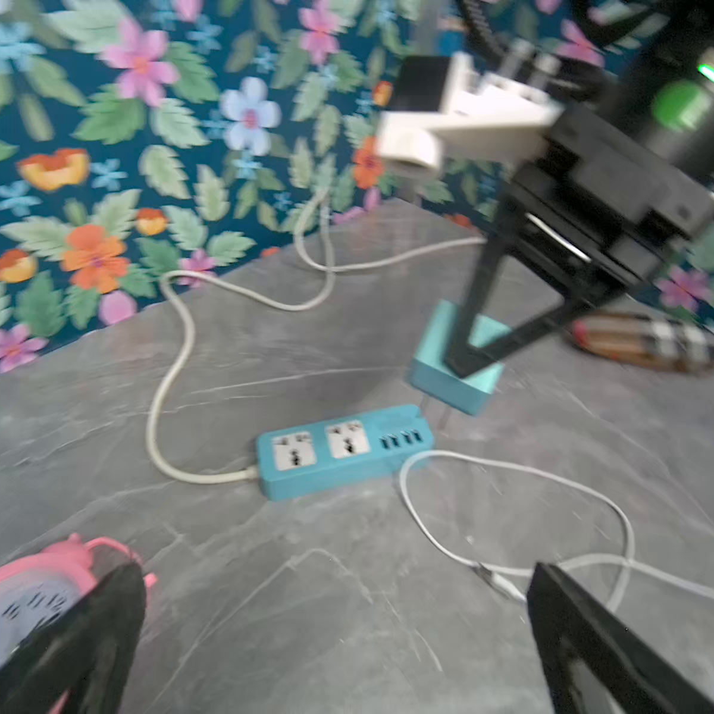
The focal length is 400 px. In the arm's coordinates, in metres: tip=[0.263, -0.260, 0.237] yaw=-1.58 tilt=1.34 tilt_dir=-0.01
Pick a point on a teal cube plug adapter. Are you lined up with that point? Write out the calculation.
Teal cube plug adapter: pixel (457, 390)
Spot straight below the gripper: below the image
Offset right in the image ≈ 0.057 m
Offset up in the image ≈ 0.102 m
Image right, in the arm's axes = (cos(yaw), sin(yaw)) = (cos(-1.58), sin(-1.58)) = (-0.009, -1.000)
Image up, in the arm's axes = (-sin(yaw), cos(yaw)) = (1.000, -0.009)
Move = offset right × image right + offset up × image up = 0.057 × (-0.009, -1.000) + 0.102 × (1.000, -0.009) = (0.101, -0.058) m
Target = tip + move = (0.263, -0.260) + (0.101, -0.058) = (0.364, -0.318) m
Distance to move = √(0.101² + (-0.058)²) = 0.116 m
Lined up (within 0.02 m)? 0.116 ≥ 0.02, so no
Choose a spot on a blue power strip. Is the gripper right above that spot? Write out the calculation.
Blue power strip: pixel (341, 448)
Spot straight below the gripper: below the image
Offset right in the image ≈ -0.001 m
Offset up in the image ≈ 0.185 m
Image right, in the arm's axes = (cos(yaw), sin(yaw)) = (cos(-1.58), sin(-1.58)) = (-0.009, -1.000)
Image up, in the arm's axes = (-sin(yaw), cos(yaw)) = (1.000, -0.009)
Move = offset right × image right + offset up × image up = -0.001 × (-0.009, -1.000) + 0.185 × (1.000, -0.009) = (0.185, -0.001) m
Target = tip + move = (0.263, -0.260) + (0.185, -0.001) = (0.448, -0.261) m
Distance to move = √(0.185² + (-0.001)²) = 0.185 m
Lined up (within 0.02 m)? 0.185 ≥ 0.02, so no
